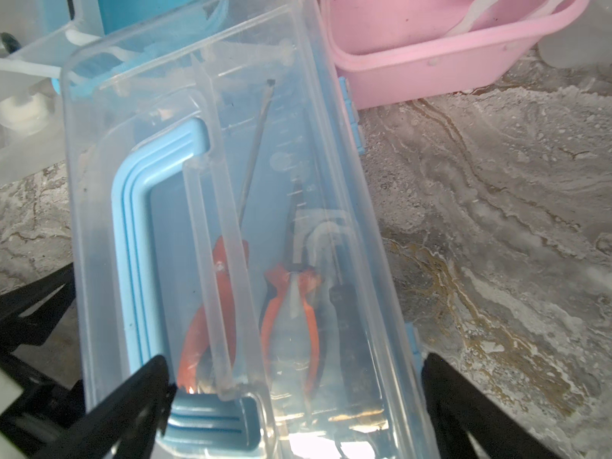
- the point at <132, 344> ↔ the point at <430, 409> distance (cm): 13.0
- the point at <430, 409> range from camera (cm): 9.3
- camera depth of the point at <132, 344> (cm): 12.0
